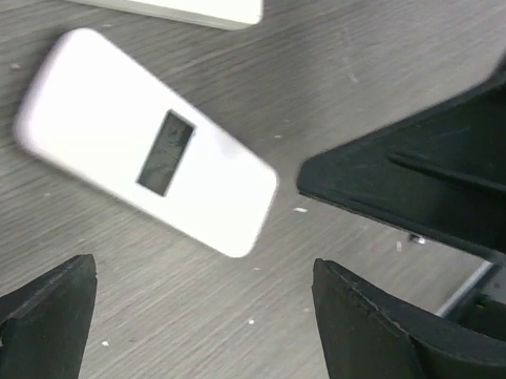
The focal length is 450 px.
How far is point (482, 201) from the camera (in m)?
0.159
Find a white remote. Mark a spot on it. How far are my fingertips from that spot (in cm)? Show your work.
Where the fingertips would meet: at (201, 268), depth ≈ 14.9 cm
White remote: at (107, 124), depth ≈ 18.6 cm
Ahead = object depth − fingertip depth = 18.6 − 14.9 = 3.7 cm
Right of the fingertips ≈ -3.9 cm
Down from the fingertips ≈ -5.4 cm
Total distance = √(ahead² + right² + down²) = √(3.7² + (-3.9)² + (-5.4)²) = 7.6 cm
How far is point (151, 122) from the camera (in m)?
0.198
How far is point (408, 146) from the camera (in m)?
0.167
